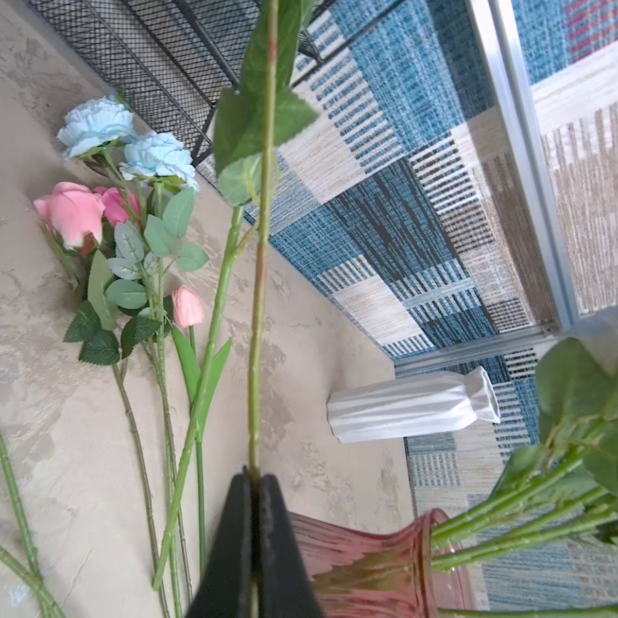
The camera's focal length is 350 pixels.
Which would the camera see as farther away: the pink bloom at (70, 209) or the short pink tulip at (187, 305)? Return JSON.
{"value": "short pink tulip"}

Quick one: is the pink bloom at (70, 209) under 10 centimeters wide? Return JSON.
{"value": true}

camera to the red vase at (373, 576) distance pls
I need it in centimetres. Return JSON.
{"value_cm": 26.1}

